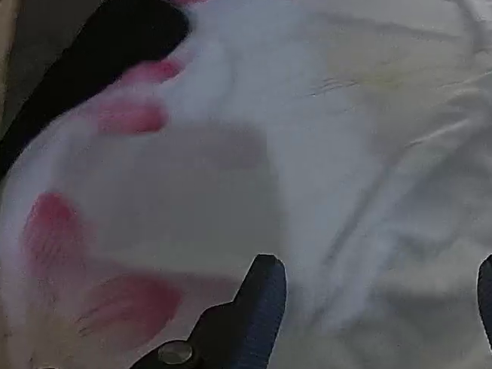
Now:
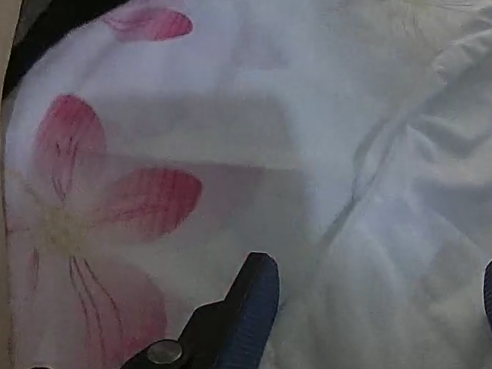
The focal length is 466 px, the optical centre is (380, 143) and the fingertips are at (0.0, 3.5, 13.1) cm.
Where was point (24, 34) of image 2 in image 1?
[7, 127]
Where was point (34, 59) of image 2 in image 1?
[18, 151]
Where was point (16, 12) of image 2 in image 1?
out of view
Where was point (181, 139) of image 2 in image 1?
[158, 243]
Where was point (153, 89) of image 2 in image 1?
[131, 188]
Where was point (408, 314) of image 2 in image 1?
out of view
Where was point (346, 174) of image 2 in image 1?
[314, 282]
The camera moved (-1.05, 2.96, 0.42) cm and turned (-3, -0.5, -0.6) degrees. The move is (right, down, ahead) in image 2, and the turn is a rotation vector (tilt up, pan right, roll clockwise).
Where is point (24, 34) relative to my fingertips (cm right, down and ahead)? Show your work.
In image 1: (7, 127)
Lens distortion: too large to triangulate
Depth by eye ≈ 14.5 cm
Right of the camera ≈ -14.5 cm
Down from the camera ≈ -4.5 cm
From the fingertips = (right, down, depth) − fingertips = (-14.5, -4.5, 14.5) − (0.0, 3.5, 13.1) = (-14.5, -8.0, 1.4) cm
Between the fingers? no
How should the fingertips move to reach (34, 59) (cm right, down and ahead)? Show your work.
In image 1: (18, 151)
Lens distortion: too large to triangulate
Depth by eye ≈ 15.7 cm
Right of the camera ≈ -14.9 cm
Down from the camera ≈ -3.6 cm
From the fingertips = (right, down, depth) − fingertips = (-14.9, -3.6, 15.7) − (0.0, 3.5, 13.1) = (-14.9, -7.1, 2.6) cm
Between the fingers? no
